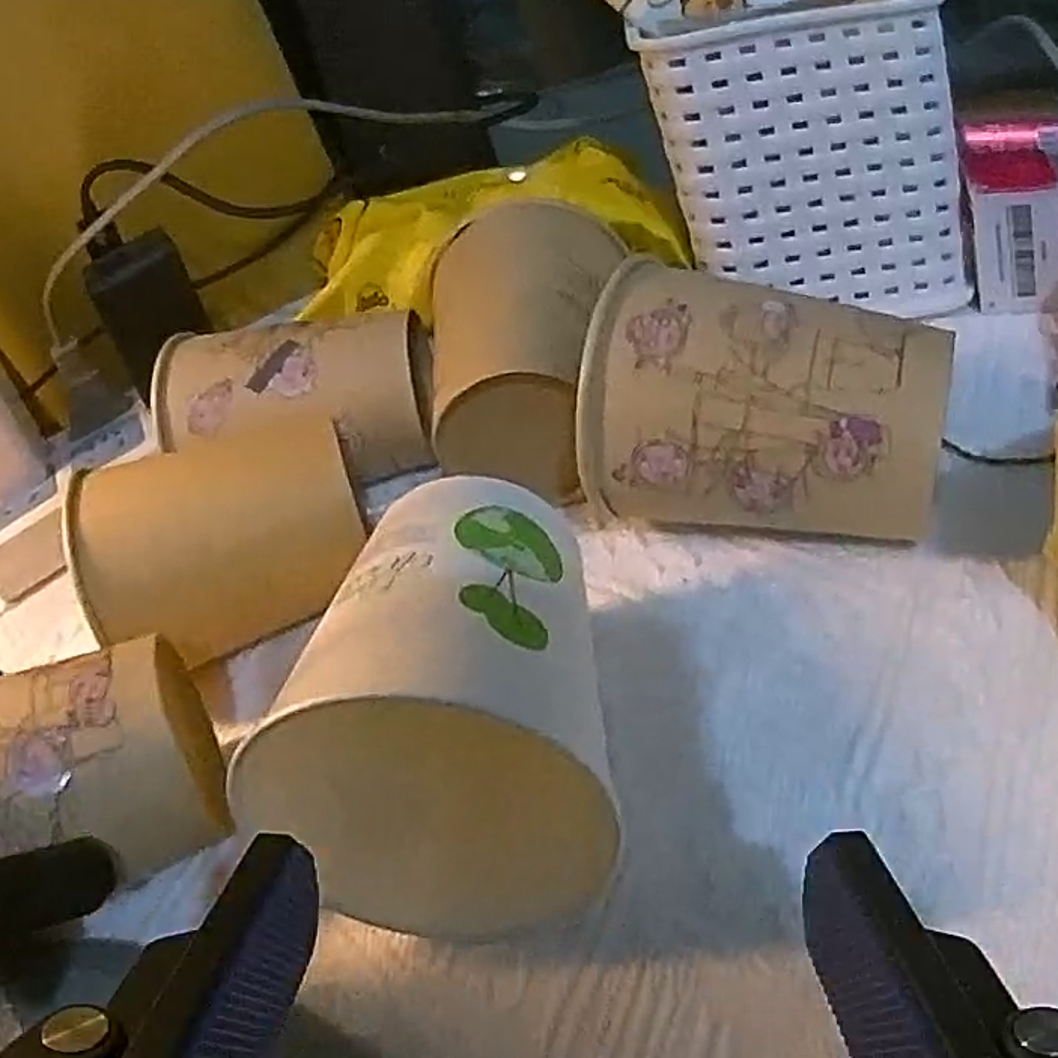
### Does the brown paper cup at pixel column 726, row 402 have a width smaller than 30 millimeters? True or false?
false

### Keeping the camera still, which direction would the brown paper cup at pixel column 726, row 402 have to move to be centred left-to-right in the image? Answer left or right.
left

